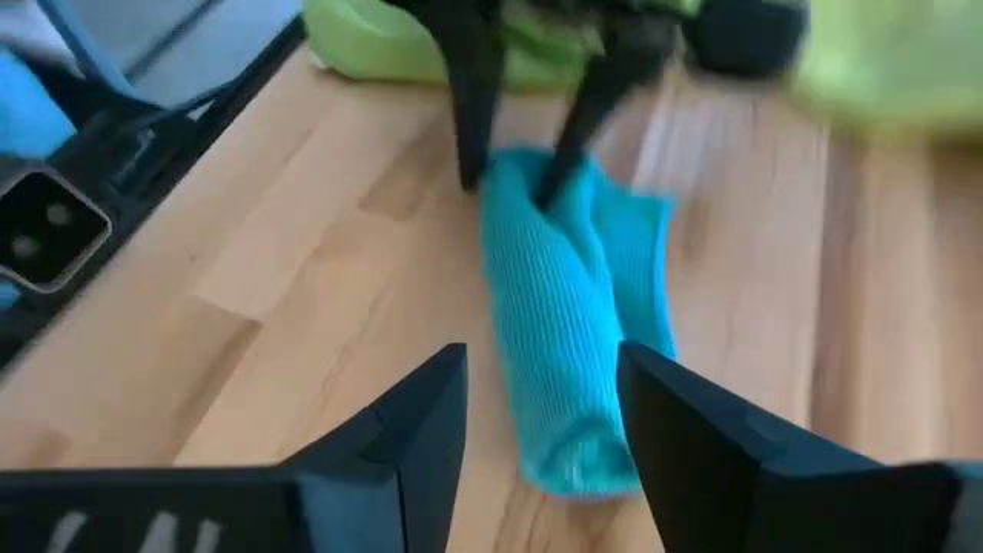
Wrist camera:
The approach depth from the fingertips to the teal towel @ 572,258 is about 3.1 inches.
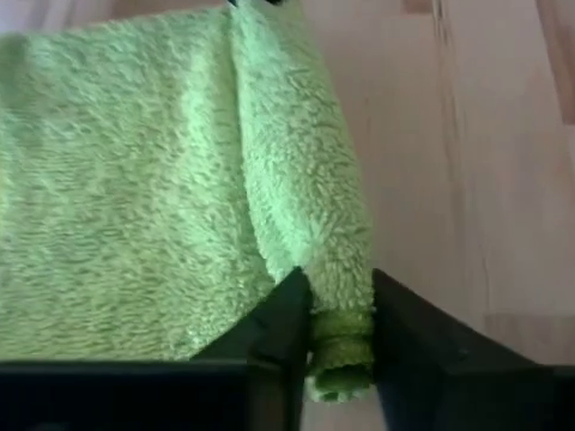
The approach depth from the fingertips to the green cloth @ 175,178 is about 1.4 inches.
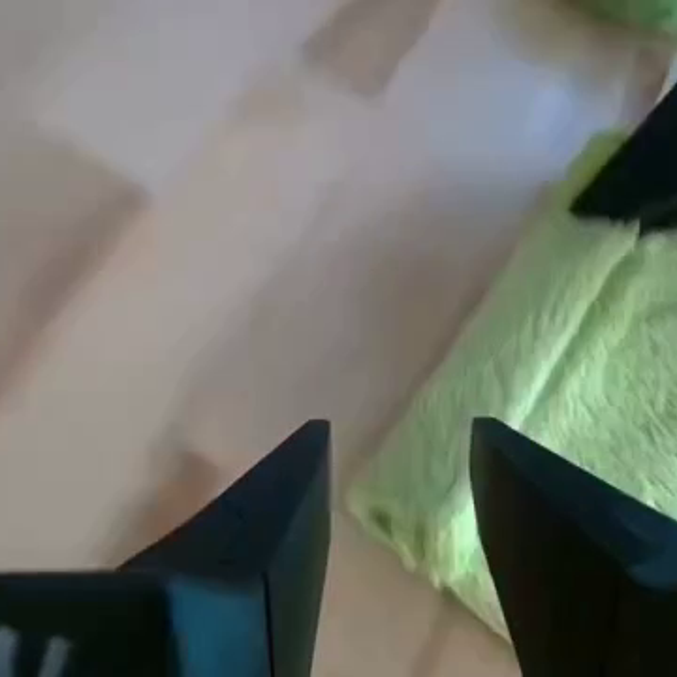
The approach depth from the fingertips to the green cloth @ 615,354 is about 3.9 inches.
